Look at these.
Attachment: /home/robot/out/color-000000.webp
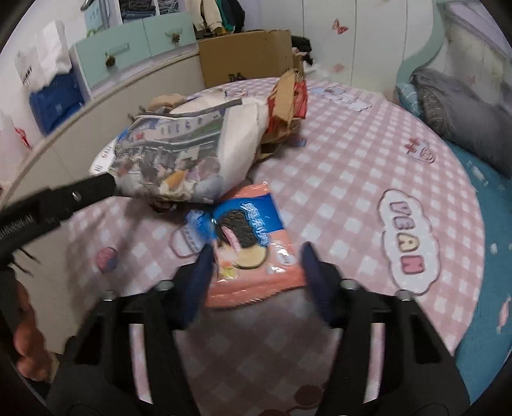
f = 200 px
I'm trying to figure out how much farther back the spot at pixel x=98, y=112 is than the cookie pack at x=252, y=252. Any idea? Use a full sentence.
The distance from the camera to the spot at pixel x=98, y=112 exceeds that to the cookie pack at x=252, y=252 by 391mm.
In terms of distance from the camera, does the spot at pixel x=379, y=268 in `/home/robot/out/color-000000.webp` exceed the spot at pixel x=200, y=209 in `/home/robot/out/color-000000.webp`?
no
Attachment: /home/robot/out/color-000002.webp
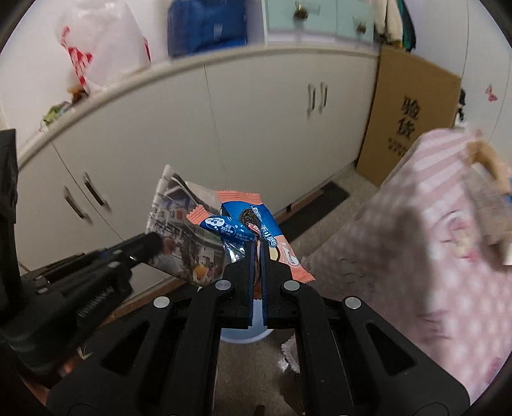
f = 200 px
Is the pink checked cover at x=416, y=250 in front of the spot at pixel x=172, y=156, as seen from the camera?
yes
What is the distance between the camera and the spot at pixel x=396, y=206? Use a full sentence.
The camera is separated from the spot at pixel x=396, y=206 by 154mm.
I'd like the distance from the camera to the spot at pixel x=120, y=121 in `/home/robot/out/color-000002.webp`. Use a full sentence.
The scene depth at the spot at pixel x=120, y=121 in `/home/robot/out/color-000002.webp` is 318mm.
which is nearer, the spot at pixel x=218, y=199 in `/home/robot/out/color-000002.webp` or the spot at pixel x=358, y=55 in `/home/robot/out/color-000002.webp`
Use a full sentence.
The spot at pixel x=218, y=199 in `/home/robot/out/color-000002.webp` and the spot at pixel x=358, y=55 in `/home/robot/out/color-000002.webp` differ in depth, and the closer of them is the spot at pixel x=218, y=199 in `/home/robot/out/color-000002.webp`.
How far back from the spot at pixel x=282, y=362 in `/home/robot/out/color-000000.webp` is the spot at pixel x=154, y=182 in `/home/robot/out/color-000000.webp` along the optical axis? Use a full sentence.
Along the optical axis, the spot at pixel x=154, y=182 in `/home/robot/out/color-000000.webp` is offset behind the spot at pixel x=282, y=362 in `/home/robot/out/color-000000.webp` by 53mm.
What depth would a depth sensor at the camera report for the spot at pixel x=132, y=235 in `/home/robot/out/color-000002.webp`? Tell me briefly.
The depth of the spot at pixel x=132, y=235 in `/home/robot/out/color-000002.webp` is 500mm.
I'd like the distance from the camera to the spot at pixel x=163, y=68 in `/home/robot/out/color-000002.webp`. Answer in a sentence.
The distance from the camera to the spot at pixel x=163, y=68 in `/home/robot/out/color-000002.webp` comes out to 311mm.
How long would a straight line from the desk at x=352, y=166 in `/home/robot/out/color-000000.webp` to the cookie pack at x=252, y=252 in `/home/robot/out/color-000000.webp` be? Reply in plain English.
Straight-line distance, the desk at x=352, y=166 in `/home/robot/out/color-000000.webp` to the cookie pack at x=252, y=252 in `/home/robot/out/color-000000.webp`: 131mm.
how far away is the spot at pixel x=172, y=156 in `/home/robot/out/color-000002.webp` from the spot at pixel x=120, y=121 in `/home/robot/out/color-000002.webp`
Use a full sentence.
The spot at pixel x=172, y=156 in `/home/robot/out/color-000002.webp` lies at a distance from the spot at pixel x=120, y=121 in `/home/robot/out/color-000002.webp` of about 164mm.
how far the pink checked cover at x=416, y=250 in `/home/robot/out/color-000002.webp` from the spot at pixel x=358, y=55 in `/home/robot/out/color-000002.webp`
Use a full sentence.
The estimated distance from the spot at pixel x=358, y=55 in `/home/robot/out/color-000002.webp` to the pink checked cover at x=416, y=250 in `/home/robot/out/color-000002.webp` is 876mm.
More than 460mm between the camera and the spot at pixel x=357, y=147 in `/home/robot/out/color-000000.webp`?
no
